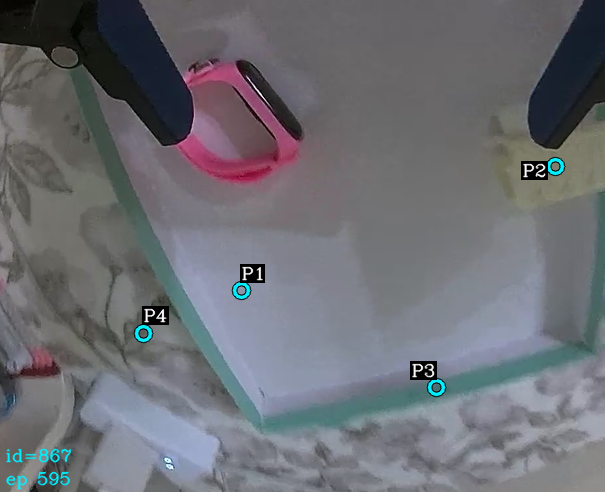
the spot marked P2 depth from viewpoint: 14 centimeters.
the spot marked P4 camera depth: 26 centimeters.
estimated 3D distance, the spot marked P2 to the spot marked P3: 16 centimeters.
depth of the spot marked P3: 24 centimeters.
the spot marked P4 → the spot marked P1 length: 9 centimeters.
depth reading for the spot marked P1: 23 centimeters.
